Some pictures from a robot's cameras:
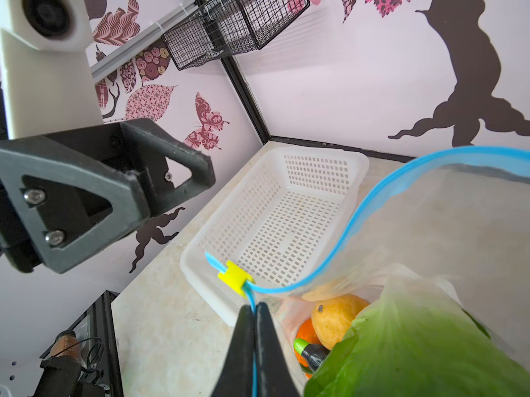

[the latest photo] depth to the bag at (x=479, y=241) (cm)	35
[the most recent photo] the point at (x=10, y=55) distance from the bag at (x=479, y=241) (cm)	52
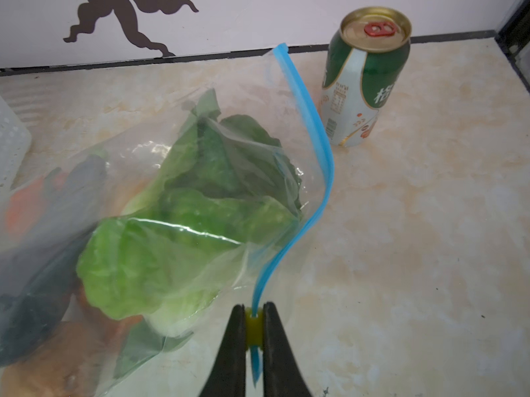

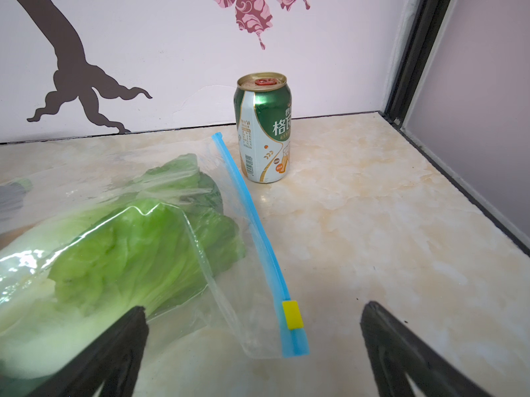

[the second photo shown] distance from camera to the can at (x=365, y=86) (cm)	19
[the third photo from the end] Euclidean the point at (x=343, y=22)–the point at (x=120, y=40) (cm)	53
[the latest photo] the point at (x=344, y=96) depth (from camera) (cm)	46
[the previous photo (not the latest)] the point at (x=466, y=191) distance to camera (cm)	24
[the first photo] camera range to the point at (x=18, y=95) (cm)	10
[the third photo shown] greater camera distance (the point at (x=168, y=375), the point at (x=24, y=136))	point at (x=24, y=136)
